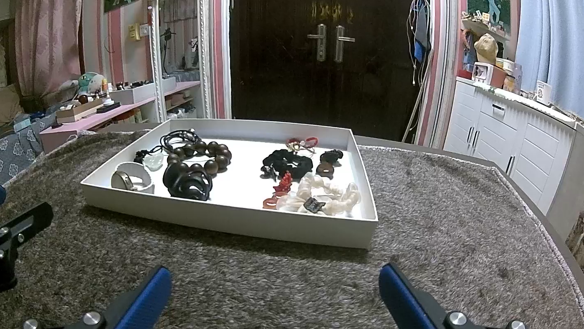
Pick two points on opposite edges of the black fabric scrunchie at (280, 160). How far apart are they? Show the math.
Actual span ~ 6.6 cm
Edge pixels: (262, 163), (312, 165)
Span in the image = sqrt((312 - 262)**2 + (165 - 163)**2) = 50 px
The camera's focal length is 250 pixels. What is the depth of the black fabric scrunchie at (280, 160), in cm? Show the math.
Depth = focal length * actual span / span in the image = 250 * 6.6 / 50 = 33.0 cm
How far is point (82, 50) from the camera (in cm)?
147.8
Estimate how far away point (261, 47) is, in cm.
162.5
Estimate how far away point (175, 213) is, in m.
0.232
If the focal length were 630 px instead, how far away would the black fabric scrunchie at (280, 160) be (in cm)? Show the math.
Depth = focal length * actual span / span in the image = 630 * 6.6 / 50 = 83.2 cm
